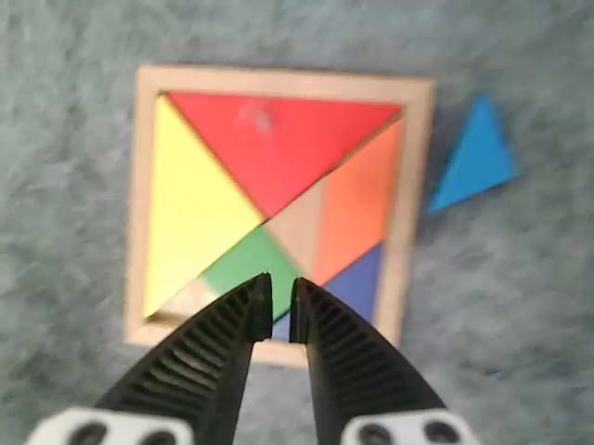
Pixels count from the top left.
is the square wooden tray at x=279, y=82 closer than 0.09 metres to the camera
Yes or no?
No

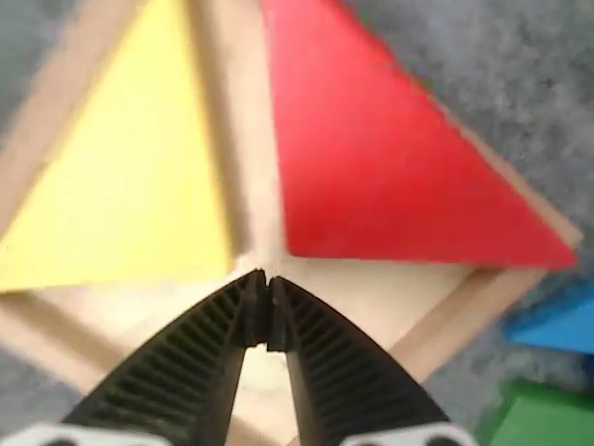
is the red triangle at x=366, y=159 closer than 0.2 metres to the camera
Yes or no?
Yes

